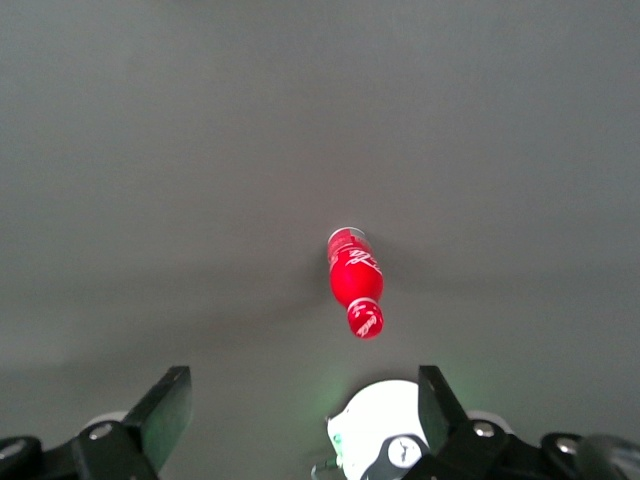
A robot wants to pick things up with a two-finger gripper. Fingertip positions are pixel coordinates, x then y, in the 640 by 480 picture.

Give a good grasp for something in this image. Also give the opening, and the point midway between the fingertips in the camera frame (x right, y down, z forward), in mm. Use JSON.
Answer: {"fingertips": [[332, 305], [388, 290]], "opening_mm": 52, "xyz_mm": [32, 52, 346]}

